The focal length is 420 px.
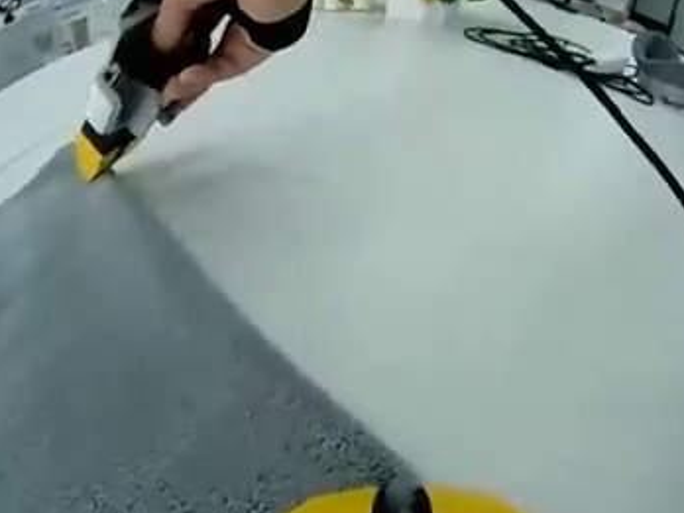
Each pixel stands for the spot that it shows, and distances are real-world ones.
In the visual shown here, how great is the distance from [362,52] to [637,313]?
44.0 centimetres

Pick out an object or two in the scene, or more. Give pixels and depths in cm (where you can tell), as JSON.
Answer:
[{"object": "black cable", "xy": [677, 191]}, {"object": "grey towel", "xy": [77, 431], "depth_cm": 12.5}, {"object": "white table", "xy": [470, 254], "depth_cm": 20.1}]

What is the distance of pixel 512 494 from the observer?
0.11 m

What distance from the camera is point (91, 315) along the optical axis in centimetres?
17.5

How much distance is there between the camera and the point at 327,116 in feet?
1.06

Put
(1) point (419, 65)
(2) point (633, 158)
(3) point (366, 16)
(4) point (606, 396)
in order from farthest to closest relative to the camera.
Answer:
(3) point (366, 16), (1) point (419, 65), (2) point (633, 158), (4) point (606, 396)

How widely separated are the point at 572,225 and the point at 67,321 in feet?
0.92

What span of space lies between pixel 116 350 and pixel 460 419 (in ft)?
0.48

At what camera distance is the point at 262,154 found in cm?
27.8

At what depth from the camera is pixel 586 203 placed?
23.9cm

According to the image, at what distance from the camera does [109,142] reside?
22.8 cm

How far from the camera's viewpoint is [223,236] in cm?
21.5

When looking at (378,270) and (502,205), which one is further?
(502,205)

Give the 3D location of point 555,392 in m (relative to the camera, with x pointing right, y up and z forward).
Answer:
(0.083, -0.053, 0.142)

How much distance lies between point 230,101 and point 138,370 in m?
0.28

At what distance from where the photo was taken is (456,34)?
23.60 inches

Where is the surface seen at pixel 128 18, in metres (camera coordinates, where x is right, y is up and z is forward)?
(-0.116, 0.124, 0.171)

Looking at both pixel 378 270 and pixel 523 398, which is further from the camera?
pixel 378 270
